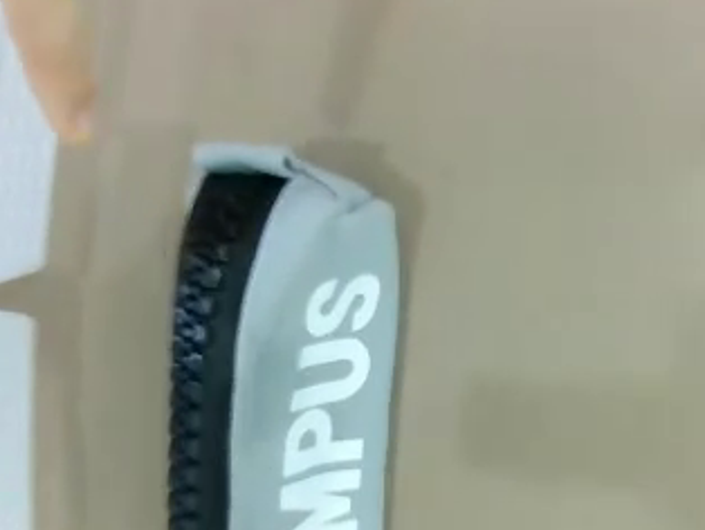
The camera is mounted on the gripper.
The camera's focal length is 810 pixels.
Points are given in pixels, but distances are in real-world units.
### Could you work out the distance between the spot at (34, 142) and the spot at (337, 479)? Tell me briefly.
About 7.1 inches apart.

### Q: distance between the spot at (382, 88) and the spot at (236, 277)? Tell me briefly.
Estimated: 4.3 inches.

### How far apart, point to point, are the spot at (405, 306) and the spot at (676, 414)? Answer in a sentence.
My estimate is 4.2 inches.

